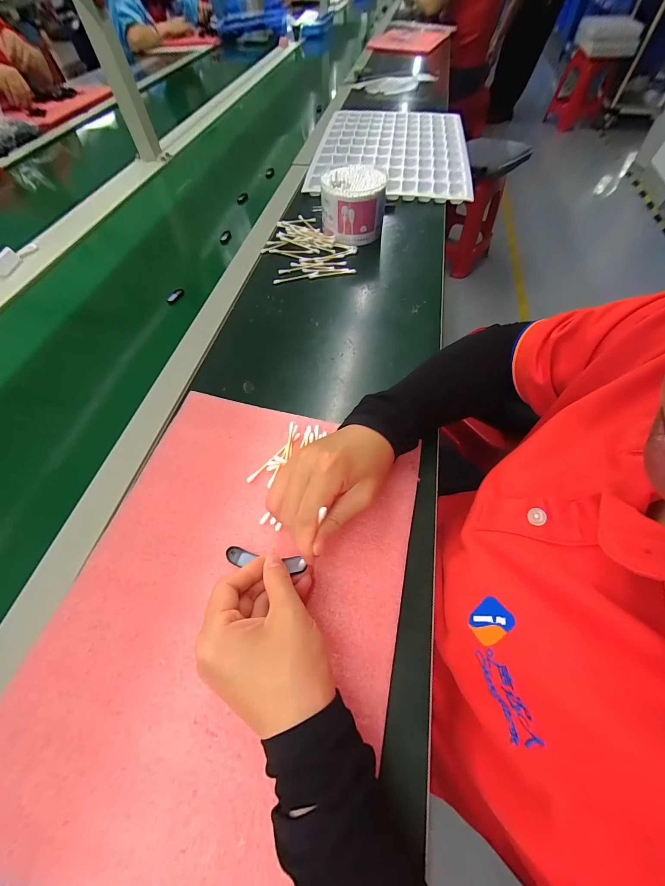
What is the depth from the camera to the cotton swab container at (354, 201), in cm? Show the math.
Edges: (356, 164), (356, 247)
Physical size across the line of sight ≈ 13.7 cm
Size in pixels = 247 − 164 = 83 px
Focal length ≈ 310 px
Distance = focal length × physical size / size in pixels = 310 × 13.7 / 83 = 51.2 cm
